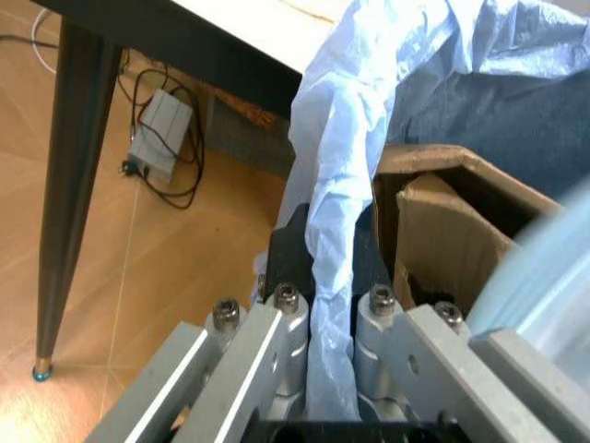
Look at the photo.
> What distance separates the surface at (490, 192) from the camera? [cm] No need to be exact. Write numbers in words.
fourteen centimetres
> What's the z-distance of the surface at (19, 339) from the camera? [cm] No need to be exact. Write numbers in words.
sixty-five centimetres
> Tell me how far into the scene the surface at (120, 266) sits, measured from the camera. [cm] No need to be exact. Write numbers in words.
eighty-one centimetres
